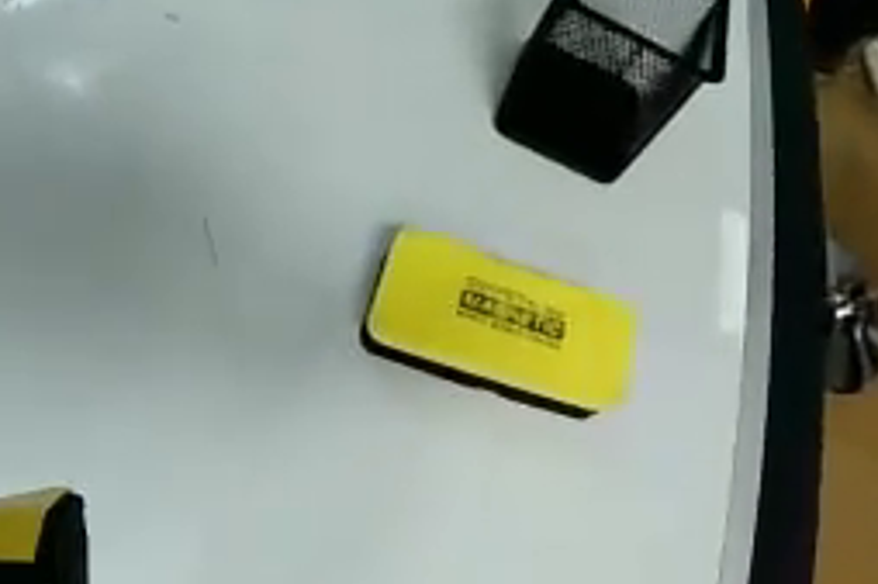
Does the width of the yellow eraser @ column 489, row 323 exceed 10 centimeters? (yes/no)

No.

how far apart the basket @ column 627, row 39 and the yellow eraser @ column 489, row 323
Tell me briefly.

I get 12.9 centimeters.

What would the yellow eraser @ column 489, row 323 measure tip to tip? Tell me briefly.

Best guess, 11.0 centimeters.

